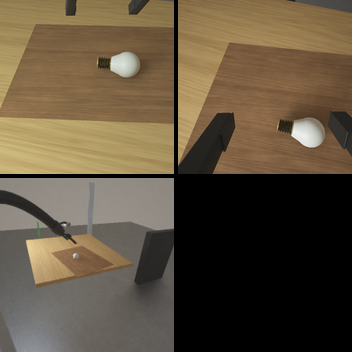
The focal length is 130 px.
Looking through the camera, pixel <223, 43> is about 35.3 centimetres away.
From the viewpoint of this photo, the bulb at <303, 131> is 19.5 centimetres away.
The distance separating pixel <262, 133> and the bulb at <303, 131> is roughly 8.1 centimetres.
The depth at pixel <279, 96> is 27.1 centimetres.
